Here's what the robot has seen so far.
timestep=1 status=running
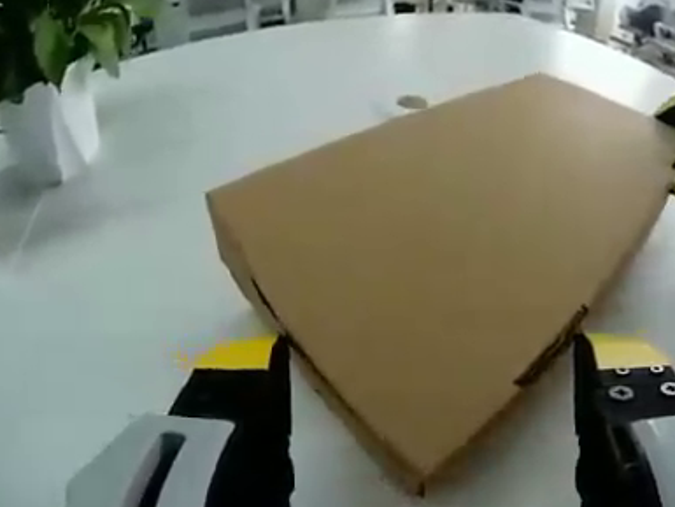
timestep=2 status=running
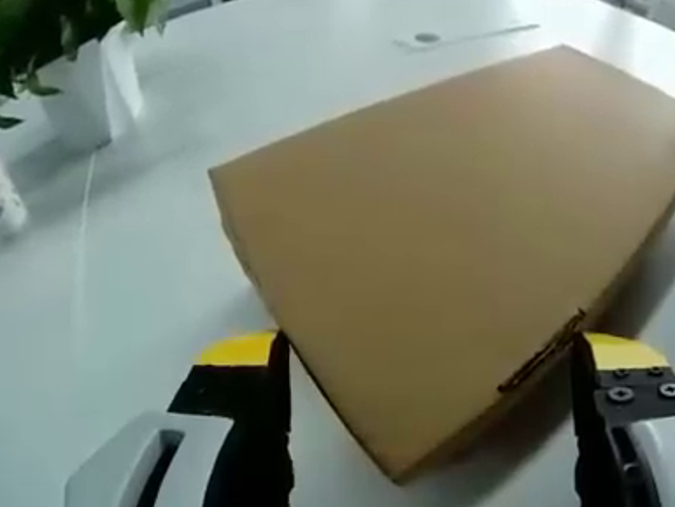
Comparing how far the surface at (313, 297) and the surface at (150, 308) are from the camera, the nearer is the surface at (313, 297).
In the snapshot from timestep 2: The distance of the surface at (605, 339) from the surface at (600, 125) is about 13.6 cm.
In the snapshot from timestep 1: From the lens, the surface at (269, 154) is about 36.5 cm away.
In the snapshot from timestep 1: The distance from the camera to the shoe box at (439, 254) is 13.1 cm.
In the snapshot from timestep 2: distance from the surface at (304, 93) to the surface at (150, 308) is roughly 28.4 cm
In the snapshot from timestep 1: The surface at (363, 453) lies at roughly 16.9 cm from the camera.
